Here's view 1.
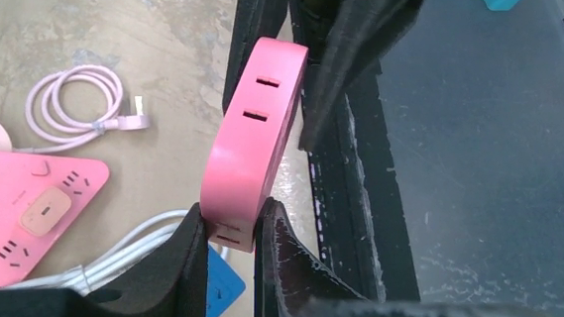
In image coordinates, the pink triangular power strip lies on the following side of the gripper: left.
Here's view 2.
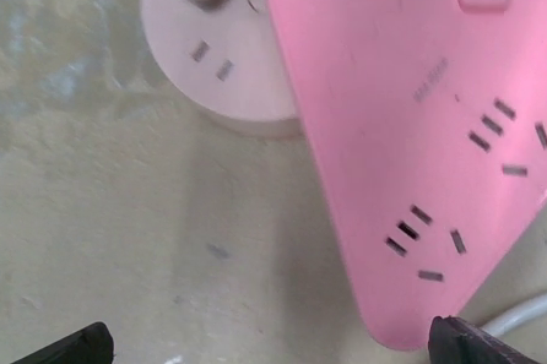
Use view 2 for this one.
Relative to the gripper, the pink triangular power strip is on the right.
